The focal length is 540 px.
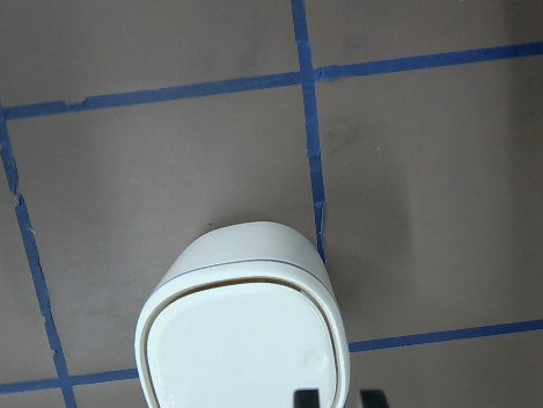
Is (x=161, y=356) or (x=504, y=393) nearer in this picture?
(x=161, y=356)

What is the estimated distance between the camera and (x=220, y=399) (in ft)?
1.101

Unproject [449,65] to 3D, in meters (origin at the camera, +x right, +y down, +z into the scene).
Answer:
(0.140, -0.109, 0.417)

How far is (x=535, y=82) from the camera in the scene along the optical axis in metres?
0.419

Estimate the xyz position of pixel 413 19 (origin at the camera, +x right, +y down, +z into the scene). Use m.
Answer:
(0.109, -0.141, 0.410)

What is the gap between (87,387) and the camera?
49.0cm

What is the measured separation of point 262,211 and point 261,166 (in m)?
0.038

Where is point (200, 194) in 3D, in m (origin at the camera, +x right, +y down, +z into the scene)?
(-0.058, -0.008, 0.446)

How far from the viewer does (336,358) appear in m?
0.337

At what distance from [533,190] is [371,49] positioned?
0.594ft

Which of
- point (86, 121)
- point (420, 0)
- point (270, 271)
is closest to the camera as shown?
point (270, 271)

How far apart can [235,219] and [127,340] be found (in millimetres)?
148

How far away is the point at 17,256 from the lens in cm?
45.8

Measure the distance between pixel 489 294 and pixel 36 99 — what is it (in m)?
0.409

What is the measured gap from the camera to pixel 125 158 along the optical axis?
0.439 m

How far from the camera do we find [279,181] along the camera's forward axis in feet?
1.450

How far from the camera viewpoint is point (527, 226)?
17.59 inches

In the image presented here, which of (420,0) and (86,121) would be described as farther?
(86,121)

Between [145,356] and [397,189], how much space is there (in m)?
0.238

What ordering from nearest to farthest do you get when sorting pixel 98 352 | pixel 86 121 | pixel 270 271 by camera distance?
pixel 270 271 → pixel 86 121 → pixel 98 352

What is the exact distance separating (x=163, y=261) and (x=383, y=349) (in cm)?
21.1

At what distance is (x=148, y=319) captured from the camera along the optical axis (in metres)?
0.328
